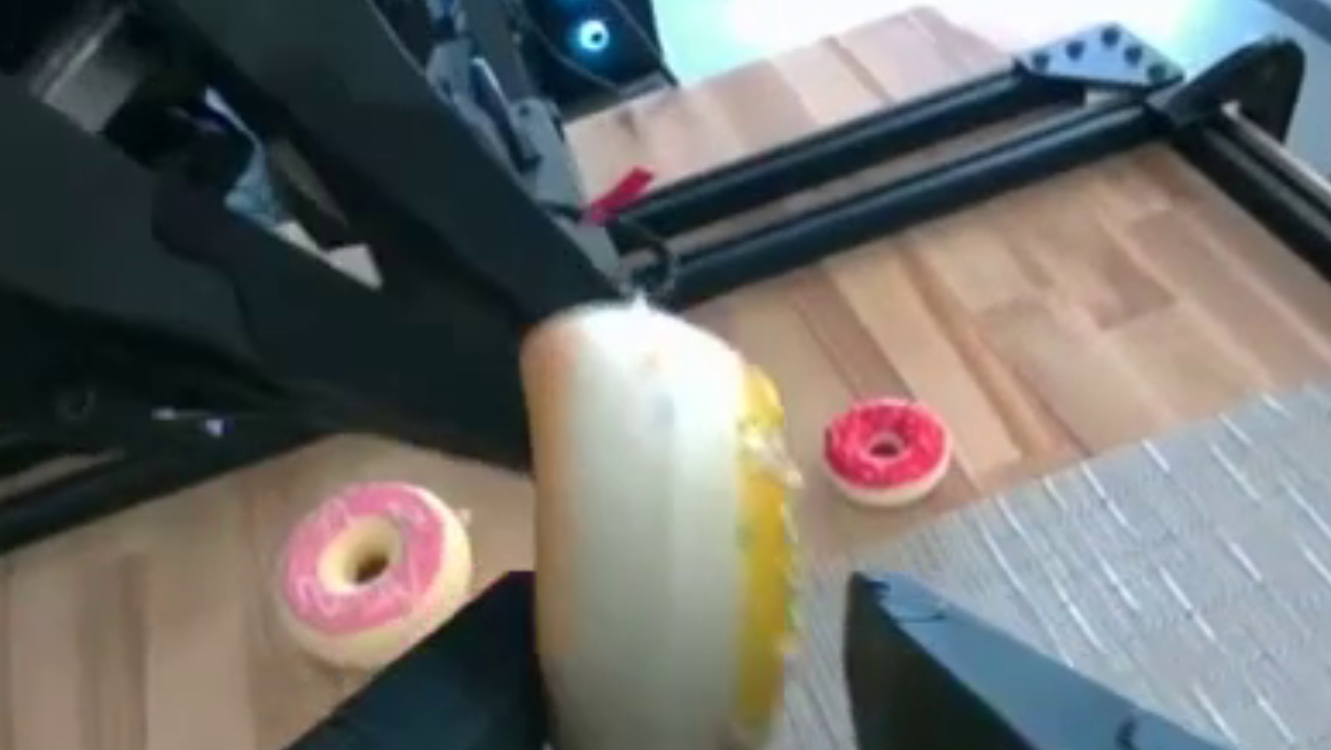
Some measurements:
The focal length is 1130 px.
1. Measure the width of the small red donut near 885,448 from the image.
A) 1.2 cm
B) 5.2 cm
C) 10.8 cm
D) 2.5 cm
B)
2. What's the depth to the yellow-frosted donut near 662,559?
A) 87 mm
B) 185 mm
A)
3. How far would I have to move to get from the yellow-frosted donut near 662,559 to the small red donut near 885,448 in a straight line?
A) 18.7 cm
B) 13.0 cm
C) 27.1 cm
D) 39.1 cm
D)
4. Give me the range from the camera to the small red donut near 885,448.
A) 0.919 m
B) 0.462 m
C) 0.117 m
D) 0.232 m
B)
